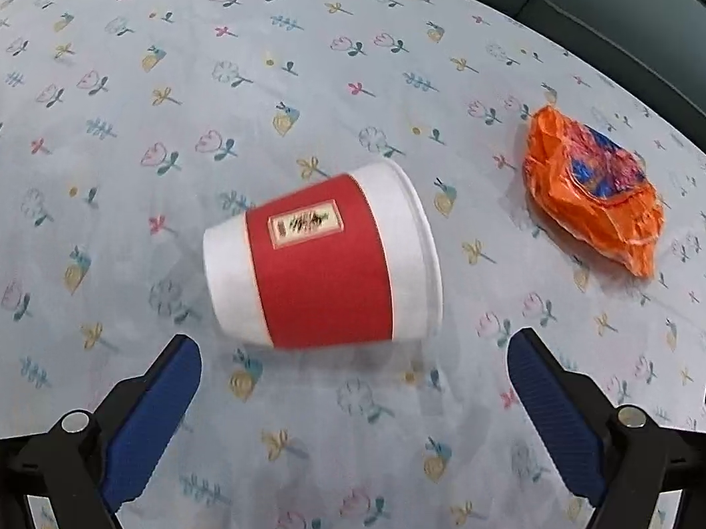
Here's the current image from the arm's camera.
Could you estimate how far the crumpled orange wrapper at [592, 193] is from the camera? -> About 0.224 meters
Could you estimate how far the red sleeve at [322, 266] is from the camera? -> About 0.148 meters
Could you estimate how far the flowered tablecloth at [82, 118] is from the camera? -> About 0.193 meters
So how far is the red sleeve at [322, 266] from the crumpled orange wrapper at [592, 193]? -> About 0.181 meters
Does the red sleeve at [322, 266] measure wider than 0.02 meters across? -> Yes
